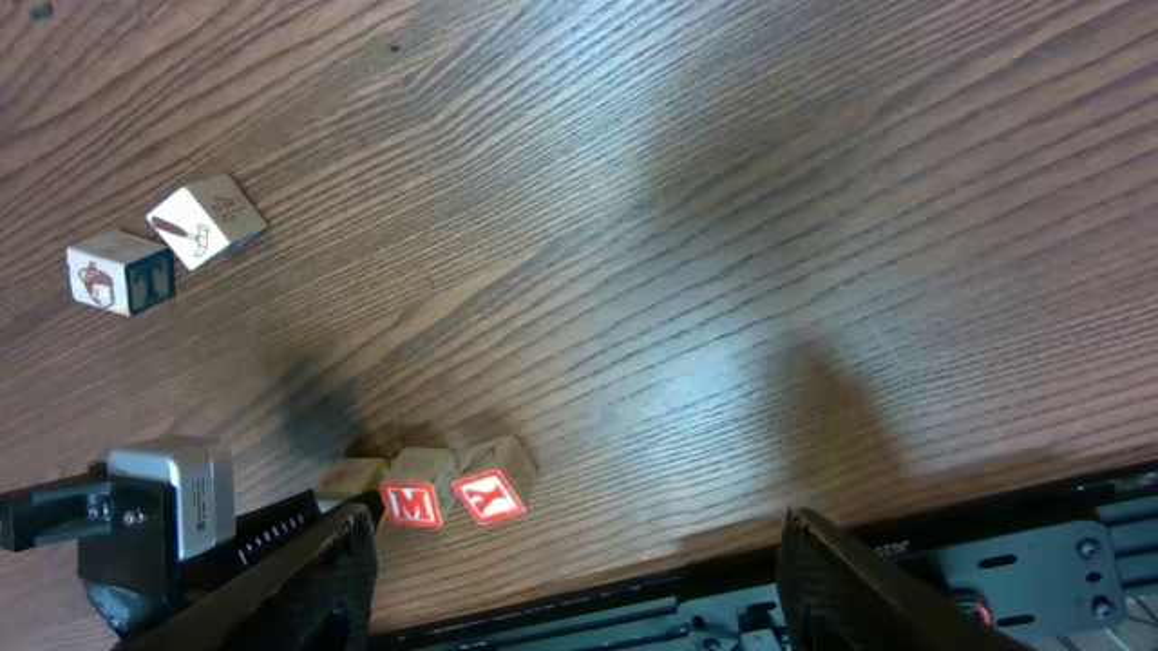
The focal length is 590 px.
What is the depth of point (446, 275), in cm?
28.5
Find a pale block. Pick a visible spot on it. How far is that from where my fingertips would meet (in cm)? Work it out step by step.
Where the fingertips would meet: pixel (572, 538), depth ≈ 9.5 cm
Pale block: pixel (496, 481), depth ≈ 29.7 cm
Forward = object depth − fingertip depth = 29.7 − 9.5 = 20.2 cm
Right of the fingertips ≈ -3.9 cm
Down from the fingertips ≈ 4.6 cm
Straight-line distance = √(forward² + right² + down²) = √(20.2² + (-3.9)² + 4.6²) = 21.1 cm
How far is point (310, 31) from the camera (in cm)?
24.6
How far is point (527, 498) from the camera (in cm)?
30.8
